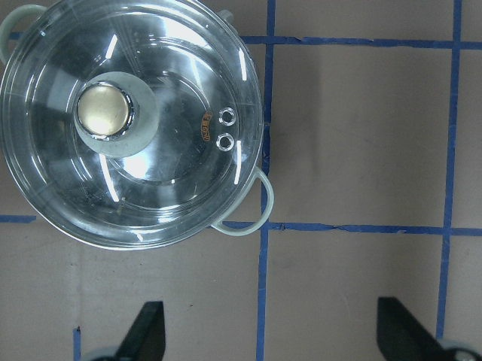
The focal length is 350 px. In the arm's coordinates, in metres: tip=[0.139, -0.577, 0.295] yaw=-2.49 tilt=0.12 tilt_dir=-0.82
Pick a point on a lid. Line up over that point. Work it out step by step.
Lid: pixel (174, 150)
Going straight down, the gripper lands at: (255, 227)
Gap right in the picture ≈ -0.096 m
Gap up in the picture ≈ 0.097 m
Picture right, in the arm's axes = (cos(yaw), sin(yaw)) = (cos(-2.49), sin(-2.49)) = (-0.795, -0.606)
Picture up, in the arm's axes = (-sin(yaw), cos(yaw)) = (0.606, -0.795)
Move = gap right × picture right + gap up × picture up = -0.096 × (-0.795, -0.606) + 0.097 × (0.606, -0.795) = (0.135, -0.019) m
Goal = tip + move = (0.139, -0.577) + (0.135, -0.019) = (0.274, -0.596) m
Distance to move = √(0.135² + (-0.019)²) = 0.136 m
Lined up already (within 0.02 m)? 0.136 ≥ 0.02, so no
